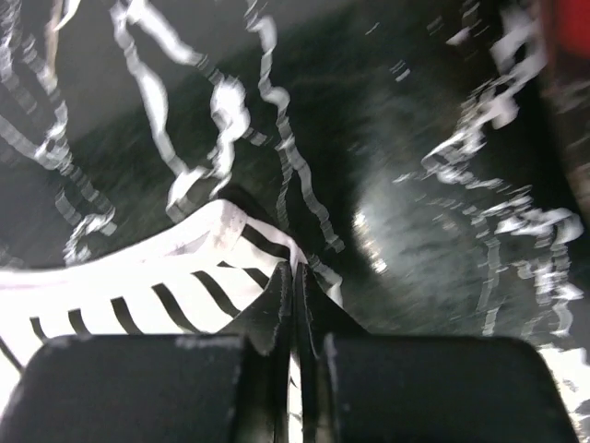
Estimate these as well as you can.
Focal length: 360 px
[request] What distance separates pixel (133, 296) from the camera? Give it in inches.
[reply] 6.5 inches
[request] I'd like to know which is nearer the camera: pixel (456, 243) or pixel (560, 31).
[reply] pixel (560, 31)
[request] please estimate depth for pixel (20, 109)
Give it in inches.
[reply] 5.4 inches
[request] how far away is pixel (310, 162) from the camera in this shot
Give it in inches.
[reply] 5.5 inches
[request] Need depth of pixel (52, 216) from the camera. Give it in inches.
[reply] 5.9 inches
